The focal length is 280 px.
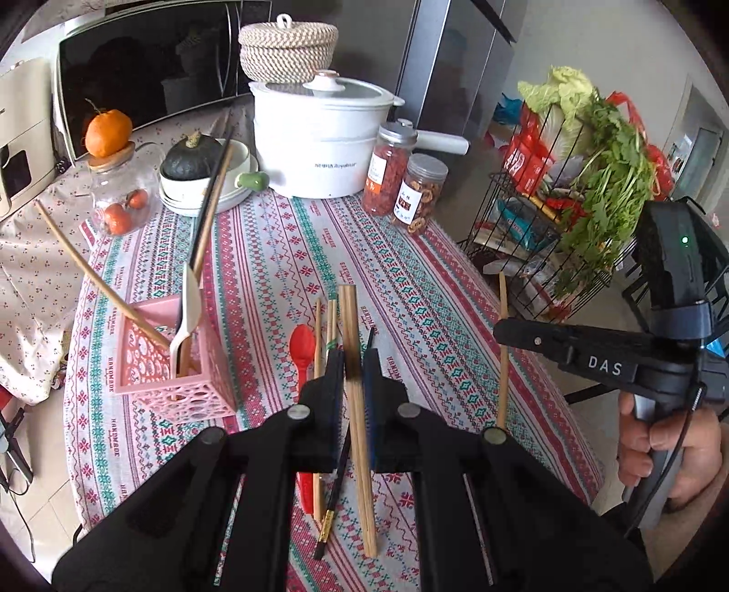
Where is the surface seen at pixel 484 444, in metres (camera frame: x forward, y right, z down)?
(0.060, 0.035, 0.042)

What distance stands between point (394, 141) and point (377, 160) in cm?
4.0

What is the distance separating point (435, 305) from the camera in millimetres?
343

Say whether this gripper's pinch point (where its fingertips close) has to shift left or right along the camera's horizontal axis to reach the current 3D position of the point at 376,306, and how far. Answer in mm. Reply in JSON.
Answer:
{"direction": "right", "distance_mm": 29}

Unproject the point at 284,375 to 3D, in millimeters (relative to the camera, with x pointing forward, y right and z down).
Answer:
(257, -65, 86)

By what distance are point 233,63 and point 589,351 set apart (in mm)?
680

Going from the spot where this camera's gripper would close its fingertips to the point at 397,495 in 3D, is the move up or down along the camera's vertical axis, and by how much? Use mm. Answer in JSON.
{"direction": "down", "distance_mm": 149}

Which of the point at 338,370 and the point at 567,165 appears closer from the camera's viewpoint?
the point at 338,370

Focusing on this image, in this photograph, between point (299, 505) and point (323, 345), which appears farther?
point (323, 345)

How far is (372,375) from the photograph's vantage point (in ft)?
0.315

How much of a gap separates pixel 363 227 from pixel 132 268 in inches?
13.55

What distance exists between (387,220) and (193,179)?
30.4 cm

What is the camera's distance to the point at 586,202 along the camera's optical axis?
0.236 m

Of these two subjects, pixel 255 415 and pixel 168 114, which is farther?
pixel 168 114

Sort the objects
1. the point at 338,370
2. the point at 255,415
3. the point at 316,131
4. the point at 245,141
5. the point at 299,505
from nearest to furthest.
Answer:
the point at 338,370
the point at 299,505
the point at 255,415
the point at 316,131
the point at 245,141

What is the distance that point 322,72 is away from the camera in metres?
0.336

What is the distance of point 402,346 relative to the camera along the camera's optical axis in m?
0.298

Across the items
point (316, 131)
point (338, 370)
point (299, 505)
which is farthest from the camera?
point (316, 131)

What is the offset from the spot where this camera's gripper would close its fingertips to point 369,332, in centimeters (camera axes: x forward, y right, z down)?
(17.5, 1.9, 1.6)

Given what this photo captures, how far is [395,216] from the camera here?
415 mm

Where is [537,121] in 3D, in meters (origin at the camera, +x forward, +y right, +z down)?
(0.322, 0.301, -0.269)

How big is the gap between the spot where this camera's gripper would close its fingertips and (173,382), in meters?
0.114

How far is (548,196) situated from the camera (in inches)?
14.28

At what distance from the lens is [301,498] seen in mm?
183

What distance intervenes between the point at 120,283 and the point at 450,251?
483 mm

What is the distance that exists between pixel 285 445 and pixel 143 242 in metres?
0.406

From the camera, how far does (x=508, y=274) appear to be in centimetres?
49.8
